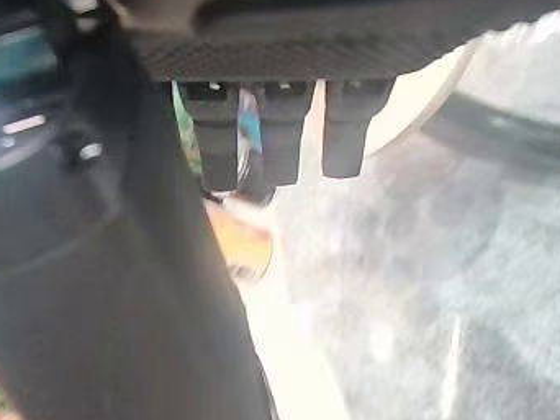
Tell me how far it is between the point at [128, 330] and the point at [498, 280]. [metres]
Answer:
Approximately 0.633 m.
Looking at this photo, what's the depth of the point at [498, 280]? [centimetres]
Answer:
It's roughly 62.7 cm from the lens.
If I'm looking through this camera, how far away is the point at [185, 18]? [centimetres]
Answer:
Depth: 5.9 cm.
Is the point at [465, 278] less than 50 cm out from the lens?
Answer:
no
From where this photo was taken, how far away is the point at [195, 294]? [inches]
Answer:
Maybe 2.9 in.
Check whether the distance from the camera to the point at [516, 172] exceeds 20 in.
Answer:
yes
